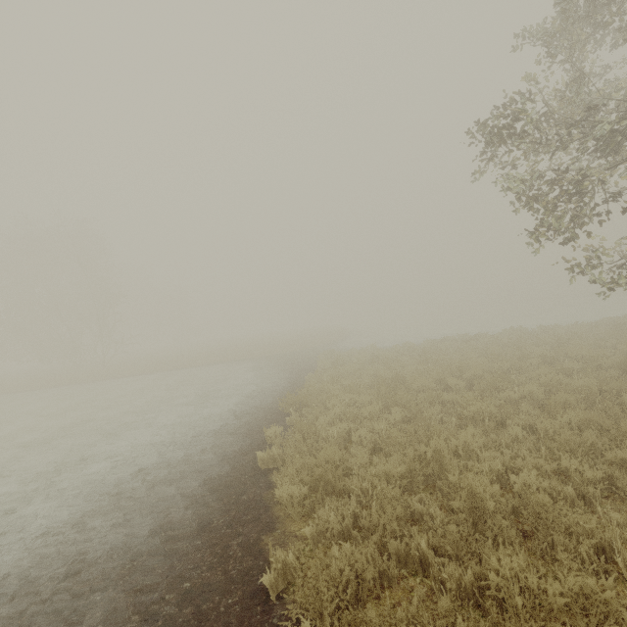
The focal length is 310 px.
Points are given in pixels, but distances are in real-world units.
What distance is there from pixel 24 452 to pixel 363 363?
1271 centimetres

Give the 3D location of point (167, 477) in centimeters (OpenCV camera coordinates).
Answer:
(-314, 351, 671)

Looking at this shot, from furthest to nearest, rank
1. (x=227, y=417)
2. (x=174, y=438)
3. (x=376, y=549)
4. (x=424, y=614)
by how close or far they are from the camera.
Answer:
(x=227, y=417) > (x=174, y=438) > (x=376, y=549) > (x=424, y=614)

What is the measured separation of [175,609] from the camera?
3.45 meters

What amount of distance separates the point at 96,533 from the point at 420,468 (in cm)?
532

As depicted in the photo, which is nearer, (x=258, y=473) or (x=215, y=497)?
(x=215, y=497)

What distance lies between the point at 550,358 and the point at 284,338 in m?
32.7

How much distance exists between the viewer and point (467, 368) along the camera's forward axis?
1040 cm

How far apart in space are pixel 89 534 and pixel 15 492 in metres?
3.76

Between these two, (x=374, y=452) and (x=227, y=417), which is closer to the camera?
(x=374, y=452)

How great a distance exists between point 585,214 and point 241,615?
963cm

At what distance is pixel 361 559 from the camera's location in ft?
10.3

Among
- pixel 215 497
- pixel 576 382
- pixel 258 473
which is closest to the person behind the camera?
pixel 215 497

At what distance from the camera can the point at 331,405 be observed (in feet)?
28.0

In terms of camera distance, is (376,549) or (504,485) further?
(504,485)

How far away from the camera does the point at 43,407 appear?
17.6 meters

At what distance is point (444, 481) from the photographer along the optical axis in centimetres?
458

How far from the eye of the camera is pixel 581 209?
7.12 meters

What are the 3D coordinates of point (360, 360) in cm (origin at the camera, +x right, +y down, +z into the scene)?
(219, 219, 1476)

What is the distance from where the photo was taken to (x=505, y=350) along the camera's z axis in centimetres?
1380

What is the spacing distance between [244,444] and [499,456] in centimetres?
565
